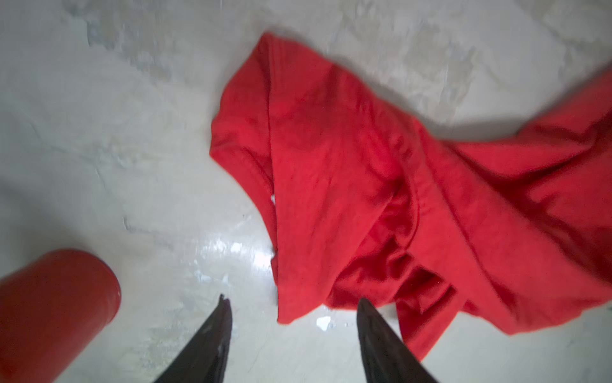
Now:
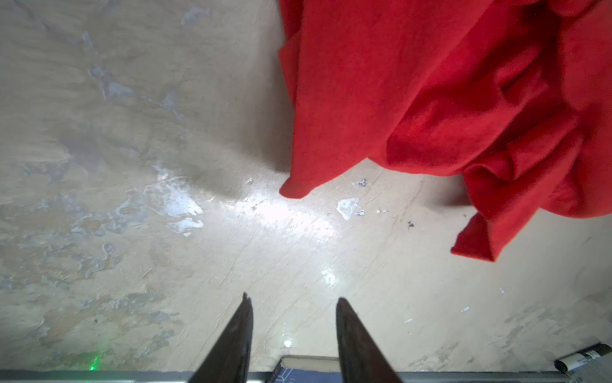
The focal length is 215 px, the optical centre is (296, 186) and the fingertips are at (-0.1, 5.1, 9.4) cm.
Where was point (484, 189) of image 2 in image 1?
[407, 317]
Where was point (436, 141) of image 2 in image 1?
[364, 291]
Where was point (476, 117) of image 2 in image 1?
[380, 283]
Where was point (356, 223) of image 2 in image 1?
[332, 332]
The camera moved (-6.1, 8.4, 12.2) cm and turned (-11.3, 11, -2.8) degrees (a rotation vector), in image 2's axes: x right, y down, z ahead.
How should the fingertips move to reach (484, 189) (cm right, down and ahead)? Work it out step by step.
In image 1: (407, 317)
Lens distortion: small
Without the rotation = (407, 317) rotated by (11.3, -11, 2.8) degrees = (347, 261)
Shift in x = 347 − 484 = -137 px
Pixels from centre = 347 − 296 = 51 px
Depth = (focal length × move right − pixels from centre × move ahead) / shift = (215 × (-6.1) − 51 × 12.2) / (-137) = (-1311.5 − 622.2) / (-137) = -1933.7 / (-137) = 14.1 cm
Right of the camera = (x − centre x) × depth / focal length = (484 − 296) × 14.1 / 215 = 12.3 cm
Down from the camera = (y − centre y) × depth / focal length = (189 − 186) × 14.1 / 215 = 0.2 cm
From the fingertips = (right, down, depth) − fingertips = (12.3, 0.2, 14.1) − (-0.1, 5.1, 9.4) = (12.4, -4.9, 4.7) cm
Is that point where the fingertips would close? no
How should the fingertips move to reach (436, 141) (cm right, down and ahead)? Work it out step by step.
In image 1: (364, 291)
Lens distortion: small
Without the rotation = (364, 291) rotated by (11.3, -11, 2.8) degrees = (314, 242)
Shift in x = 314 − 436 = -122 px
Pixels from centre = 314 − 296 = 18 px
Depth = (focal length × move right − pixels from centre × move ahead) / shift = (215 × (-6.1) − 18 × 12.2) / (-122) = (-1311.5 − 219.6) / (-122) = -1531.1 / (-122) = 12.5 cm
Right of the camera ≈ 8.2 cm
Down from the camera ≈ -2.4 cm
From the fingertips = (right, down, depth) − fingertips = (8.2, -2.4, 12.5) − (-0.1, 5.1, 9.4) = (8.3, -7.5, 3.1) cm
Is that point where the fingertips would close? no
